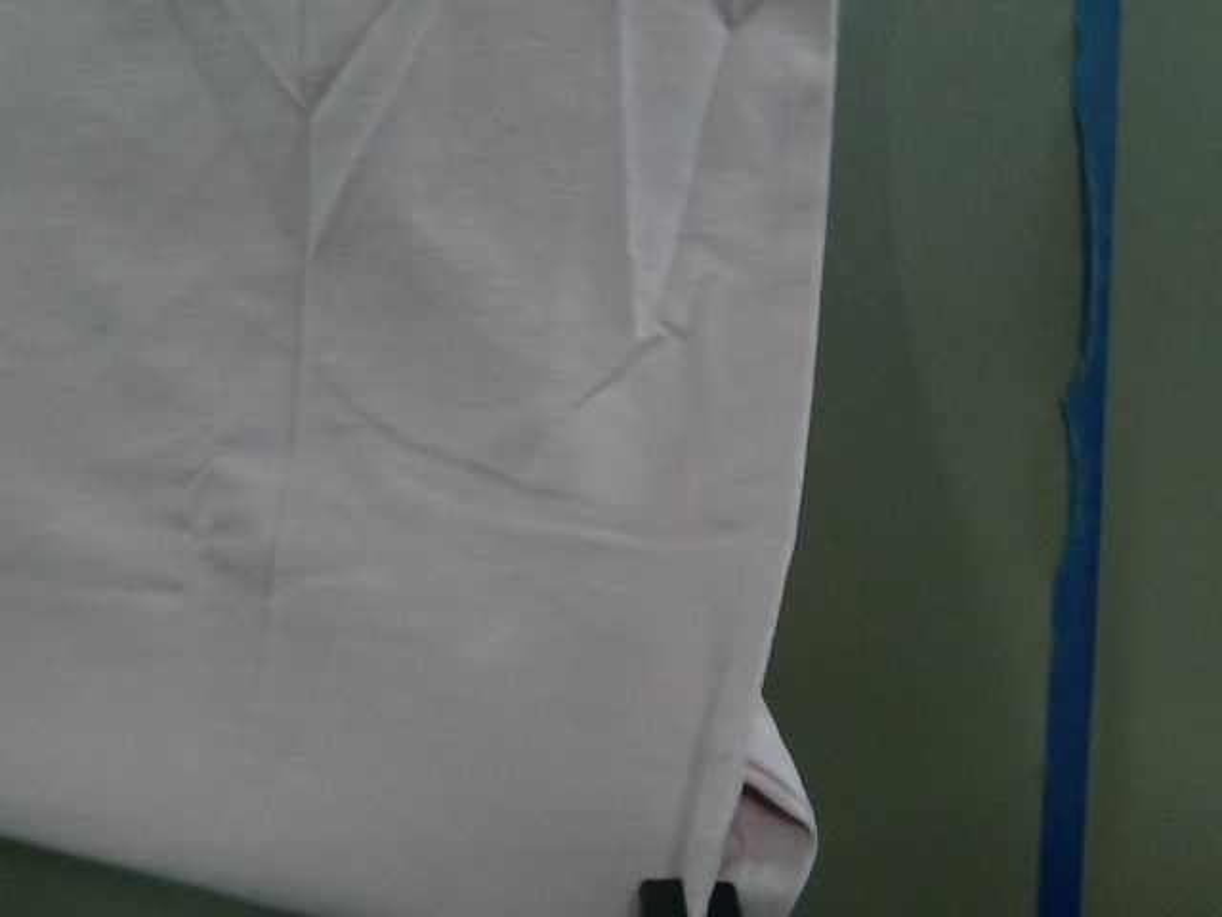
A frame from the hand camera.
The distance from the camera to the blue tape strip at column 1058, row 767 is eight inches.
